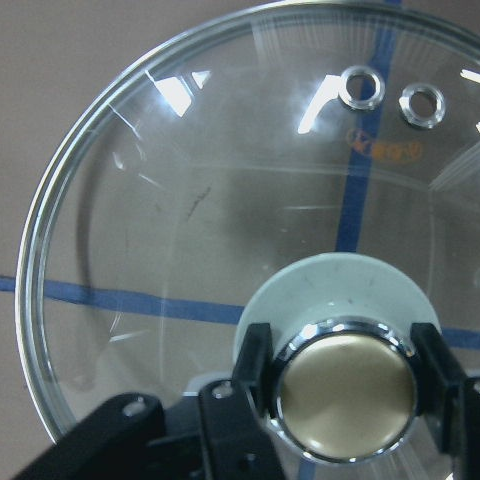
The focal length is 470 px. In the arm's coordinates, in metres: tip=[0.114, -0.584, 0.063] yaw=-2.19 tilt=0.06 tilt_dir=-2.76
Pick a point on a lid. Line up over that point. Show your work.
Lid: at (285, 134)
Spot straight below the gripper: (341, 351)
Gap right in the picture ~ -0.018 m
Gap up in the picture ~ 0.072 m
Picture right, in the arm's axes = (cos(yaw), sin(yaw)) = (cos(-2.19), sin(-2.19)) = (-0.580, -0.814)
Picture up, in the arm's axes = (-sin(yaw), cos(yaw)) = (0.814, -0.580)
Move = gap right * picture right + gap up * picture up = -0.018 * (-0.580, -0.814) + 0.072 * (0.814, -0.580) = (0.069, -0.027) m
Target = tip + move = (0.114, -0.584) + (0.069, -0.027) = (0.183, -0.611) m
Length of the move = sqrt(0.069**2 + (-0.027)**2) = 0.074 m
Already lined up (within 0.02 m)? 0.074 >= 0.02, so no
